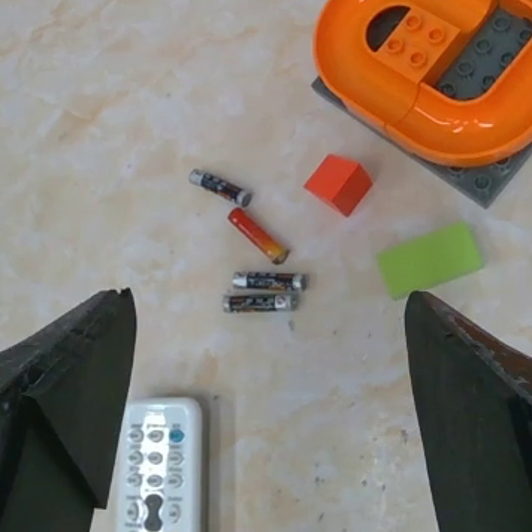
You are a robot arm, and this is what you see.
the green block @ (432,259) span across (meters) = 0.025
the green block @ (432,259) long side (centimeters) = 5.0
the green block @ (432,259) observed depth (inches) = 13.2
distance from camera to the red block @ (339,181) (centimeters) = 34.7
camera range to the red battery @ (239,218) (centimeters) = 38.4
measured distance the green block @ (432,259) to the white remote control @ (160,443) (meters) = 0.176
